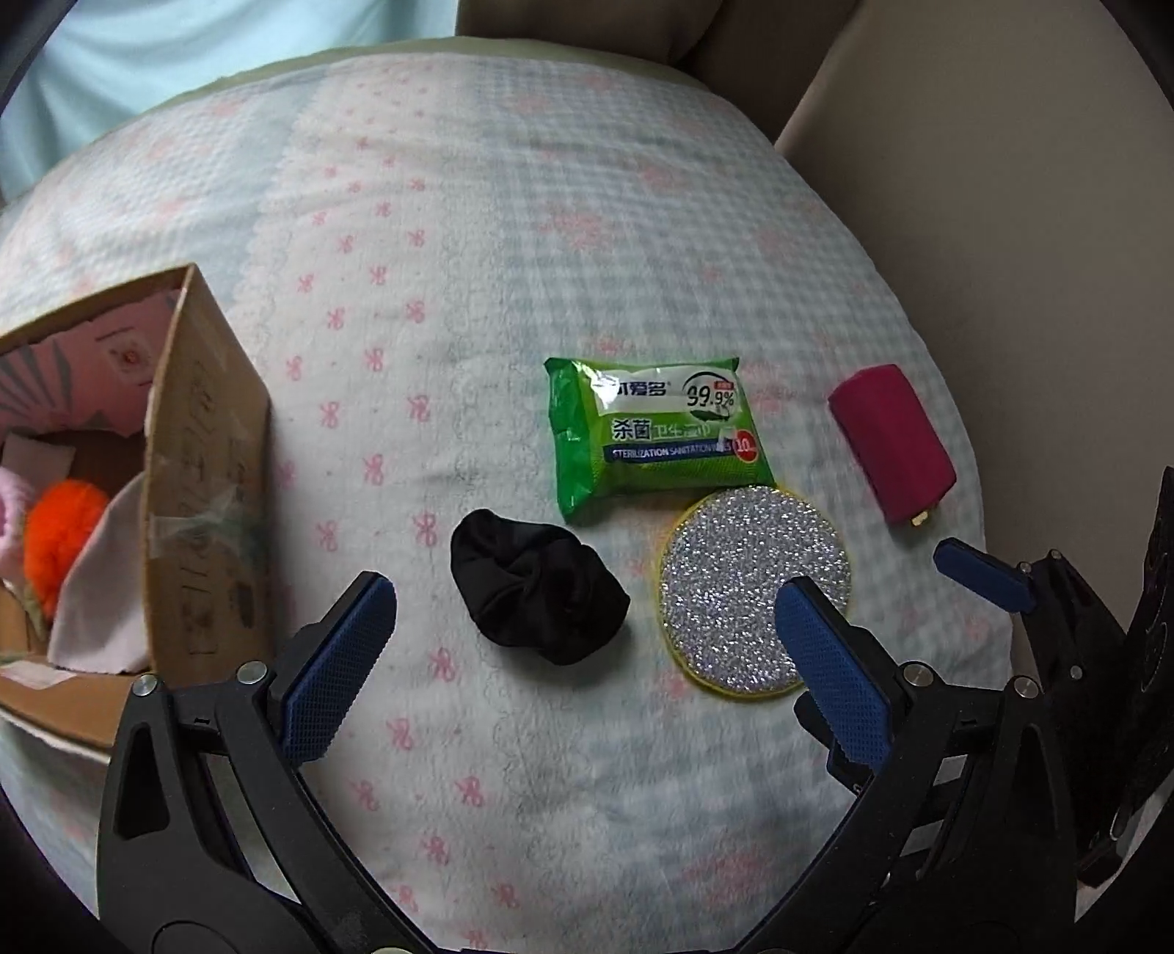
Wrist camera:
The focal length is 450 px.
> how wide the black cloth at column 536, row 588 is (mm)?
73 mm
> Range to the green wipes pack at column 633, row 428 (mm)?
205 mm
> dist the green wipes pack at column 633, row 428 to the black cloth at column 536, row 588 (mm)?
85 mm
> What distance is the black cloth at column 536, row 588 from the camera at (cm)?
15.9 cm
